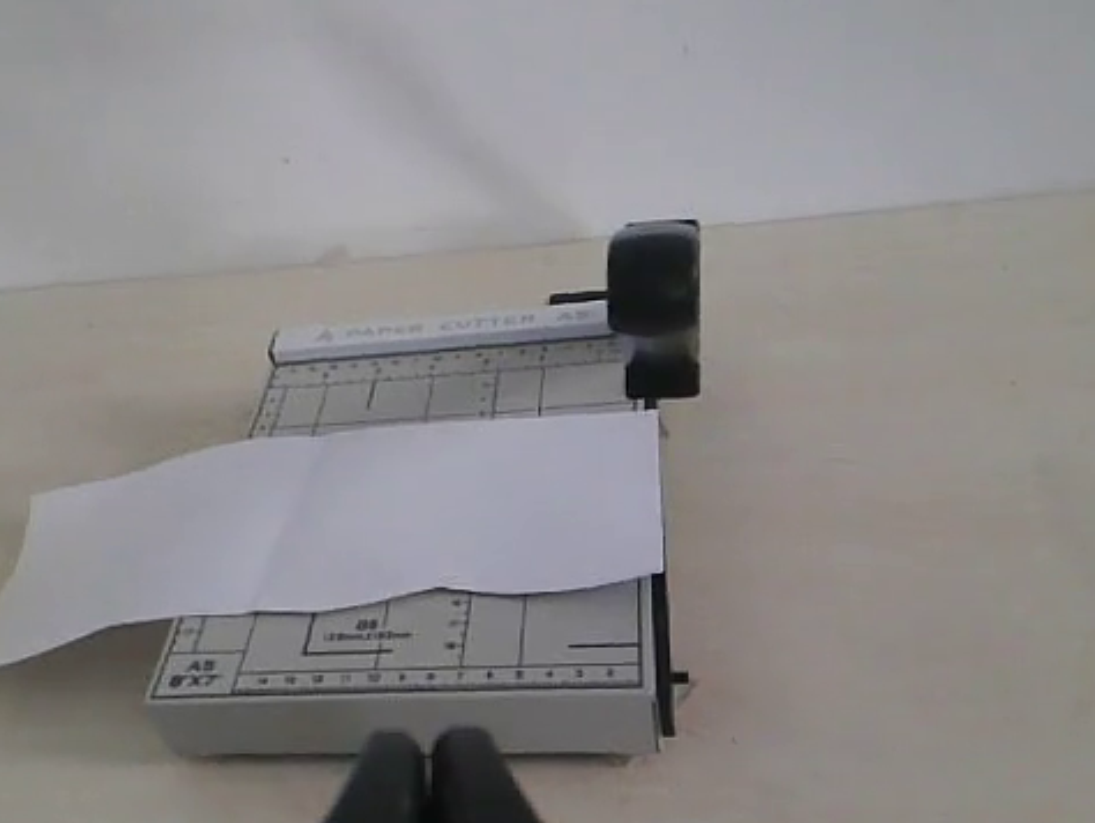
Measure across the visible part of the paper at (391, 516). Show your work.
Actual size ≈ 27.1 cm
Edges: (14, 570), (659, 479)
Size in the image = √((659 - 14)² + (570 - 479)²) = 651 px
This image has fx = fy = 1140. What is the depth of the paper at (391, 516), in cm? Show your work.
Depth = focal length × actual size / size in the image = 1140 × 27.1 / 651 = 47.5 cm
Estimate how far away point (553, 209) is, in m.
0.653
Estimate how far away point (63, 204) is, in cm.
70.3
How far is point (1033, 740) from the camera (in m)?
0.369
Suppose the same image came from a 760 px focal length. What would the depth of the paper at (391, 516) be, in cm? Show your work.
Depth = focal length × actual size / size in the image = 760 × 27.1 / 651 = 31.6 cm
